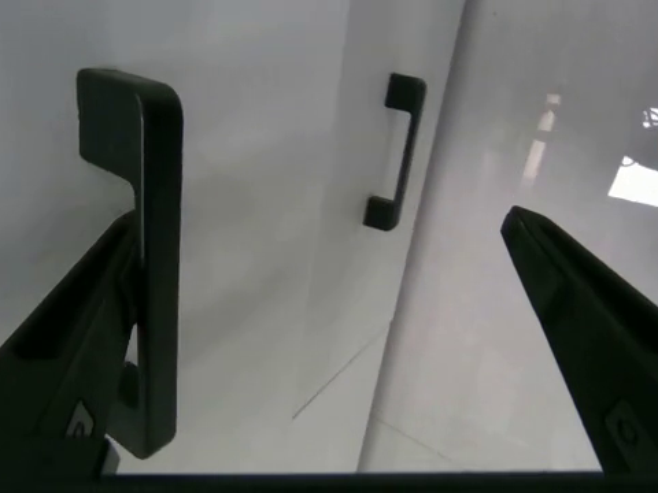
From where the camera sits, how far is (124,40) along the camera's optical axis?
11.8cm

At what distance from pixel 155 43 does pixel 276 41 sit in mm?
56

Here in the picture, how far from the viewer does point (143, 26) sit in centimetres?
12.3

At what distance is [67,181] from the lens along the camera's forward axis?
11.6 centimetres

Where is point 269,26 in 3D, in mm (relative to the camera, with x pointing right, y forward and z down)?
(-22, 164, -80)

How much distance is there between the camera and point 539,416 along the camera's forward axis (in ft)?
1.635

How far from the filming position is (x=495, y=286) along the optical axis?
47.0 centimetres

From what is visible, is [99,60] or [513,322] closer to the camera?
[99,60]

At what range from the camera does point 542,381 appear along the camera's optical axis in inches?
19.22

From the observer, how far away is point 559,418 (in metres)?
0.490

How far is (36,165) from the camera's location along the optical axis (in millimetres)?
108

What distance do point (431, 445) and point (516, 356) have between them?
167mm

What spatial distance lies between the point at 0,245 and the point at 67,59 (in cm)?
5.0

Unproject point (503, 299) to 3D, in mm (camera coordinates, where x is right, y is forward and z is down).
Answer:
(179, 473, 55)

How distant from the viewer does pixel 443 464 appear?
559 mm

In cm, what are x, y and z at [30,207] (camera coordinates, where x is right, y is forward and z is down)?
(-7.6, 11.0, -1.0)

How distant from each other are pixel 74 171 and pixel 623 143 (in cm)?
40.8

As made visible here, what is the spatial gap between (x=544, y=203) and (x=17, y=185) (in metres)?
0.420

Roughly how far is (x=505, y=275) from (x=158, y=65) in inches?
16.32
